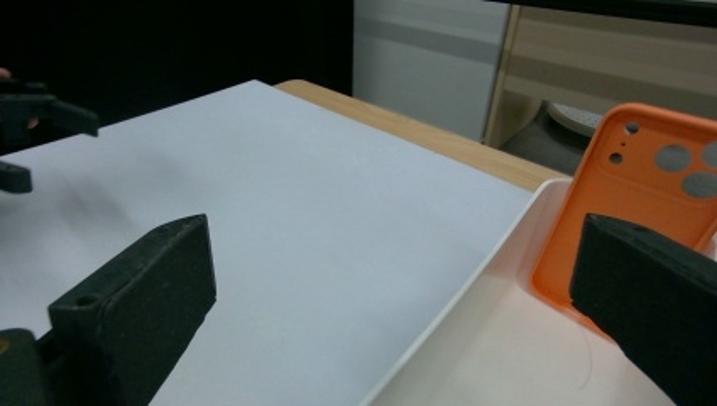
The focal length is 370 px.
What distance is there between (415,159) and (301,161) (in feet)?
0.46

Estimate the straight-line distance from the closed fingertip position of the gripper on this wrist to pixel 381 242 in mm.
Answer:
232

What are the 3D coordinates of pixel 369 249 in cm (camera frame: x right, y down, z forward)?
(1.1, 4.2, 33.5)

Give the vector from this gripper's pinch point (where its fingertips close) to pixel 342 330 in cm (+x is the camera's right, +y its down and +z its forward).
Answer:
(-2.0, 8.5, 15.7)

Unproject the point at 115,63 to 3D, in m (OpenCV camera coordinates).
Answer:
(-0.676, -0.394, 1.020)

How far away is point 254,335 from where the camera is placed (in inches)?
10.51

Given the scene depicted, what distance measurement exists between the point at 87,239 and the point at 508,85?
141.8 cm

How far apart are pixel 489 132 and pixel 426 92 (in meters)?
0.33

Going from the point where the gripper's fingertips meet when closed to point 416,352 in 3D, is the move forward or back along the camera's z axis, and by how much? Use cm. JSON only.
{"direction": "forward", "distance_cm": 4.7}

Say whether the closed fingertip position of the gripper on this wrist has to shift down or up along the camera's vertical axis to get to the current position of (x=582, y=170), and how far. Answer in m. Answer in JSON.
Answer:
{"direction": "up", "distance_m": 0.031}

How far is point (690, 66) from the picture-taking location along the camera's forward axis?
102.3cm

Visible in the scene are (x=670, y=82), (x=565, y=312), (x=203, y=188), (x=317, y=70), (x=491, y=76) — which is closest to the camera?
(x=565, y=312)

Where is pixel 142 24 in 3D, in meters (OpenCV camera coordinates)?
(-0.607, -0.509, 1.032)

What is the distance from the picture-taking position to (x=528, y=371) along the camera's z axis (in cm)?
24.2

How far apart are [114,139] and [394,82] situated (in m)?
1.39

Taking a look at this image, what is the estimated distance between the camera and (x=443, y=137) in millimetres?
540

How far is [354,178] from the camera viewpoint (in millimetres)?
426

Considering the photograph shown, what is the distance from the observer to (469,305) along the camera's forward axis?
20.2 centimetres

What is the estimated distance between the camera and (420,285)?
0.994 ft

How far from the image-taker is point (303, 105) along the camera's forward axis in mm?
593

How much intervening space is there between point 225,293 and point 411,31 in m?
1.49

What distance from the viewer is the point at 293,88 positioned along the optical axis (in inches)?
27.70

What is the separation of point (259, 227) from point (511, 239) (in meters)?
0.23

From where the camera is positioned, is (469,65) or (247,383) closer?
(247,383)

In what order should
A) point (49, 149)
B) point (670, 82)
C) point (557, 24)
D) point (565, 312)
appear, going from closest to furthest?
point (565, 312), point (49, 149), point (670, 82), point (557, 24)

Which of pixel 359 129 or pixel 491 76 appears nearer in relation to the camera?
pixel 359 129
